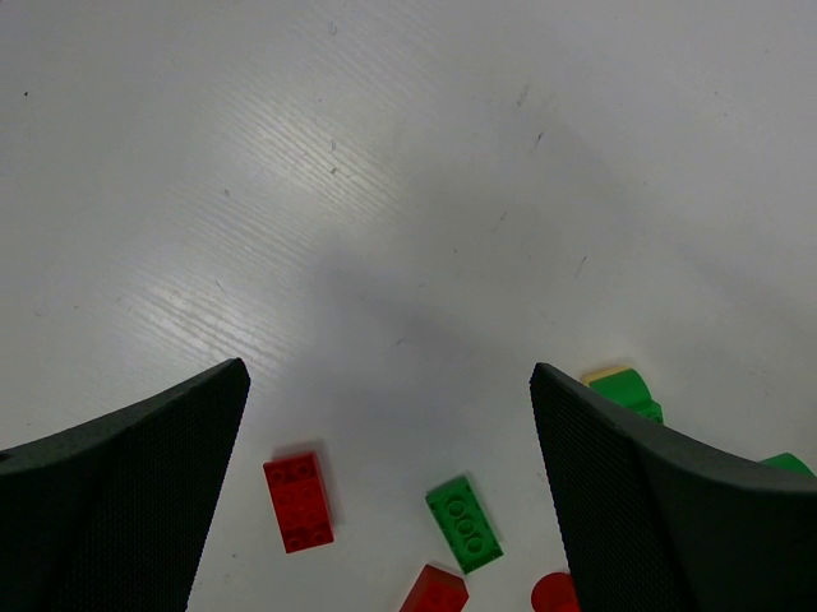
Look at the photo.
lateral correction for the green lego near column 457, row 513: right
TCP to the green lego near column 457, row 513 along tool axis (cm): 2.8
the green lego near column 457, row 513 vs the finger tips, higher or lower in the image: lower
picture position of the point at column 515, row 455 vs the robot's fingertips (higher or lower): lower
